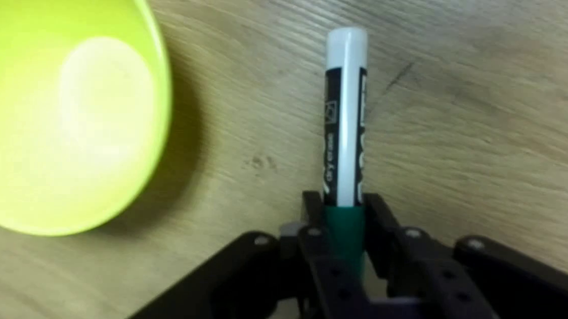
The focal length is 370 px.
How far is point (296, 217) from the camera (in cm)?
25.3
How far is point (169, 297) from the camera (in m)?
0.094
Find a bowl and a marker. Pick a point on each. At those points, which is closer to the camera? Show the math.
Bowl: pixel (56, 90), depth ≈ 26.9 cm
Marker: pixel (346, 63), depth ≈ 15.6 cm
Compare the depths: 15.6 < 26.9
Closer: marker
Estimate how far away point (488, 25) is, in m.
0.211
